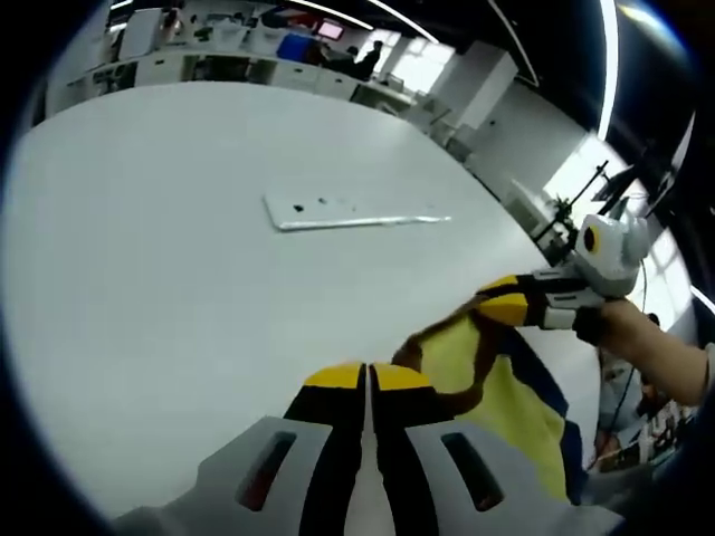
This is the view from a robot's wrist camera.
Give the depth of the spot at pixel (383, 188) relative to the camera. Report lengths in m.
0.344 m.
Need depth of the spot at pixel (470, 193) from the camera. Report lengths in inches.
22.7 in.
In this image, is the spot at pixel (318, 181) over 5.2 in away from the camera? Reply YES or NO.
YES.
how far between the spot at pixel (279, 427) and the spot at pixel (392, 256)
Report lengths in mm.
211 mm.
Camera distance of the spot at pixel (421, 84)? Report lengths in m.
4.028 m.
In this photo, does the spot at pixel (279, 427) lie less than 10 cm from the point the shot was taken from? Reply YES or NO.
YES.
